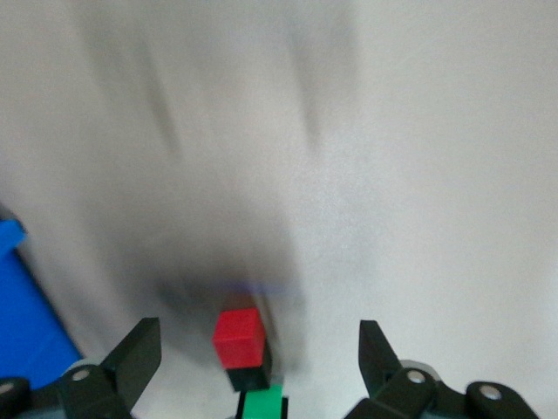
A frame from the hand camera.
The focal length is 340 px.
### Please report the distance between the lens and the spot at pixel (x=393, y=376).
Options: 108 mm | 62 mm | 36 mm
108 mm

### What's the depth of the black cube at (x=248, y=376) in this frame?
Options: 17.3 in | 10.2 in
10.2 in

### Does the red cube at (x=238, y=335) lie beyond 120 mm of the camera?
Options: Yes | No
Yes

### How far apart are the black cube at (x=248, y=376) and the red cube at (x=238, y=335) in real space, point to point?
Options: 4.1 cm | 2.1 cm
4.1 cm

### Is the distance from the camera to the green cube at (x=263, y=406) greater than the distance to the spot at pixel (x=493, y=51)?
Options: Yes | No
Yes

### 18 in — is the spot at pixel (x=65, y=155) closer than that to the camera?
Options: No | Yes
Yes

